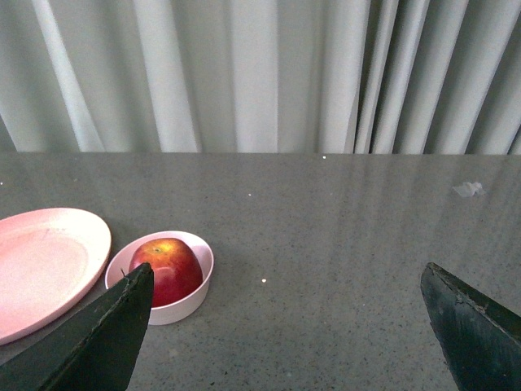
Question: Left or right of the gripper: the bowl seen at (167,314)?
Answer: Left

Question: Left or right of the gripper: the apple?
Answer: Left

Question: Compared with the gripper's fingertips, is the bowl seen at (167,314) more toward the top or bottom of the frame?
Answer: Bottom

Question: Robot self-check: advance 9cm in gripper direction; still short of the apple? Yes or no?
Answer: Yes

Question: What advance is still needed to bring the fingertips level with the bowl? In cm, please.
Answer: 15.8cm

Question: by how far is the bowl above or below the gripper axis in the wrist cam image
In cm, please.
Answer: 20.5cm down

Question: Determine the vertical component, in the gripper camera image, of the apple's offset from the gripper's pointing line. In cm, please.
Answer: 16.9cm down

